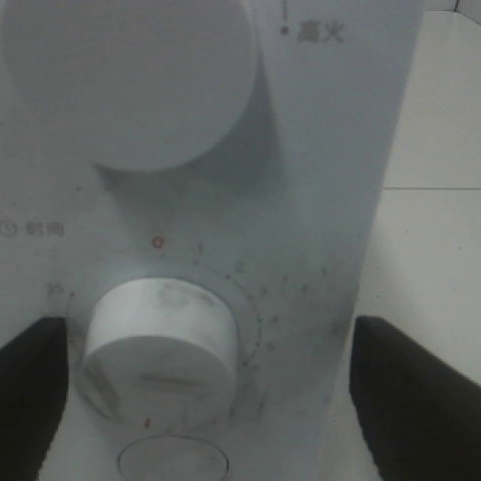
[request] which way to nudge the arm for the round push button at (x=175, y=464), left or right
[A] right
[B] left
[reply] B
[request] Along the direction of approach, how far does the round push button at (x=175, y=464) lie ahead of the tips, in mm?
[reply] 24 mm
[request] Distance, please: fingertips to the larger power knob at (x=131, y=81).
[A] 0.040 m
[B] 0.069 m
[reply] B
